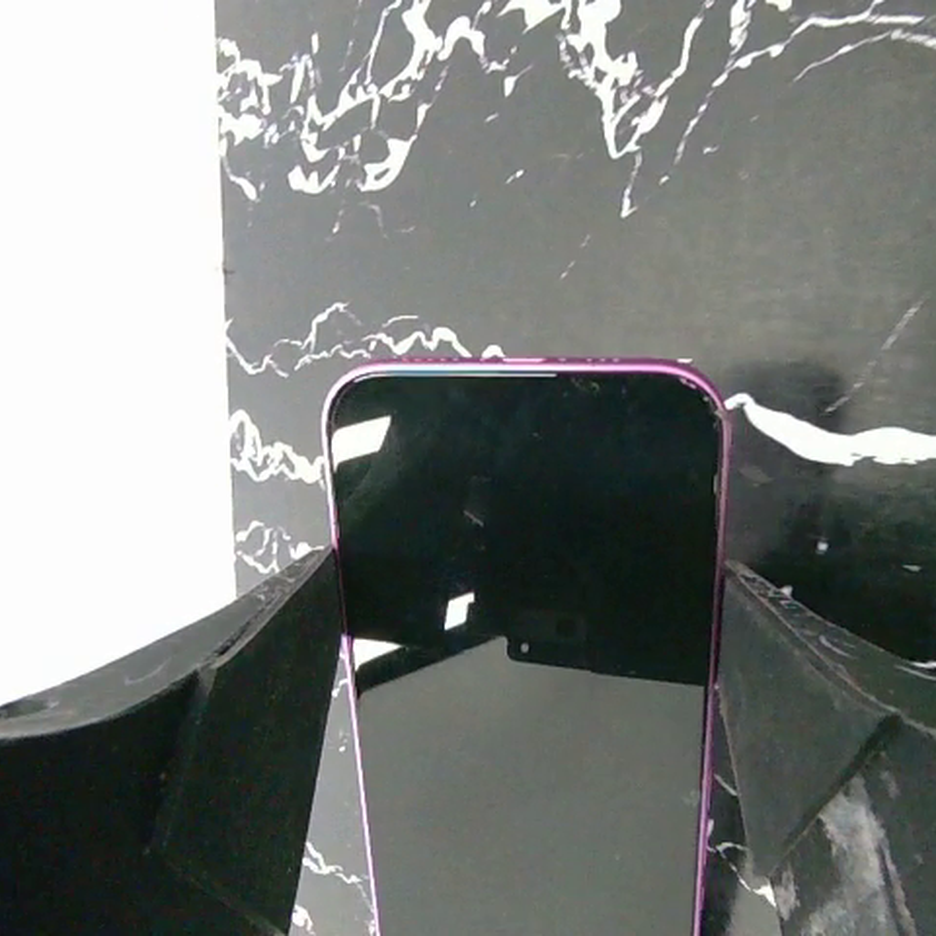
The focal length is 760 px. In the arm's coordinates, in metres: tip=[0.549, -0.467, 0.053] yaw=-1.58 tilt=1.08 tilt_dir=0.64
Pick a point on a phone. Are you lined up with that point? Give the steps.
Phone: pixel (527, 507)
Going straight down, the gripper lands at: (535, 573)
Gap right in the picture ≈ 0.011 m
Gap up in the picture ≈ 0.015 m
Picture right, in the arm's axes = (cos(yaw), sin(yaw)) = (cos(-1.58), sin(-1.58)) = (-0.009, -1.000)
Picture up, in the arm's axes = (-sin(yaw), cos(yaw)) = (1.000, -0.009)
Move = gap right × picture right + gap up × picture up = 0.011 × (-0.009, -1.000) + 0.015 × (1.000, -0.009) = (0.015, -0.011) m
Target = tip + move = (0.549, -0.467) + (0.015, -0.011) = (0.564, -0.478) m
Distance to move = √(0.015² + (-0.011)²) = 0.019 m
Lined up (within 0.02 m)? 0.019 < 0.02, so yes
